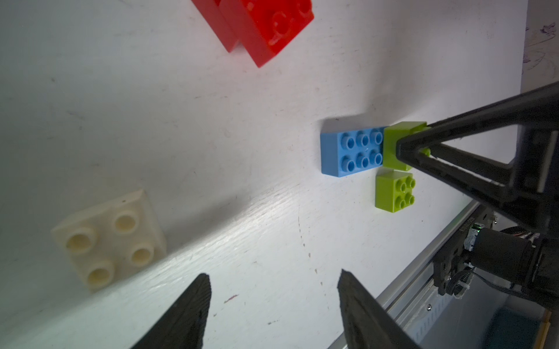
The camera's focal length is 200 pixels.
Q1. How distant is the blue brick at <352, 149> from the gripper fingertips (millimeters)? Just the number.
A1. 104

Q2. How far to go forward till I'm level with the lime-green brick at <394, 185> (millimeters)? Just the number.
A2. 99

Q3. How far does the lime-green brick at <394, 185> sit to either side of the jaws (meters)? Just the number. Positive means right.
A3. 0.113

